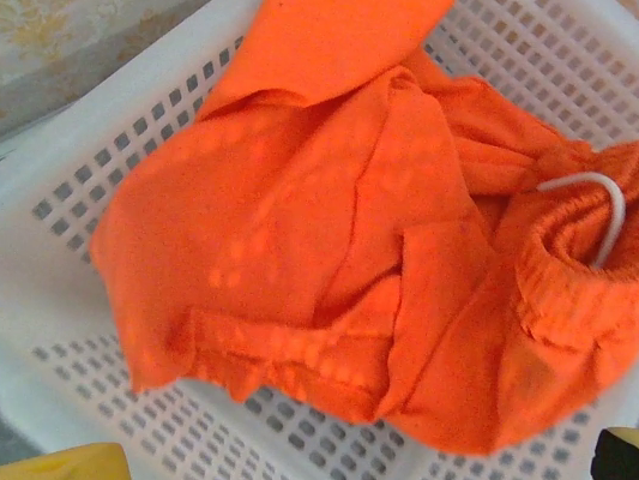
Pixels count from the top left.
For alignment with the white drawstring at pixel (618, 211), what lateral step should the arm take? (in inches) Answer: 4.9 in right
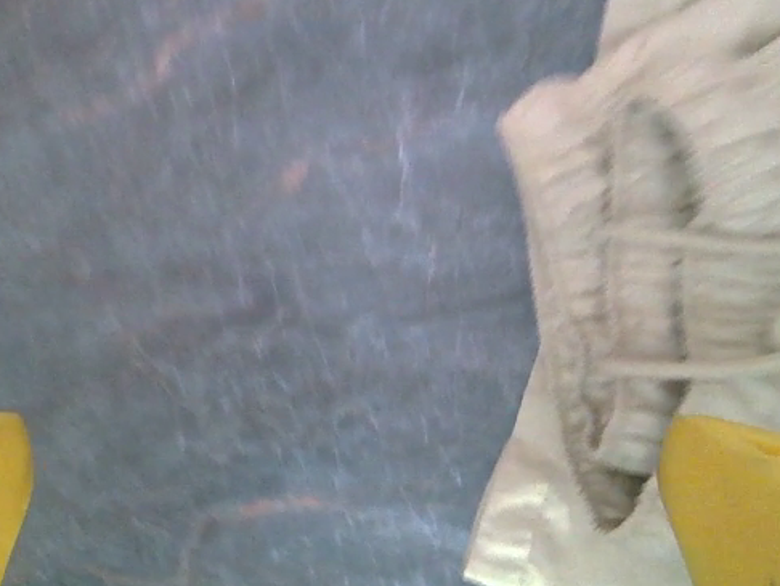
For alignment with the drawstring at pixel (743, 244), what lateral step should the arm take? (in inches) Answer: 4.9 in right
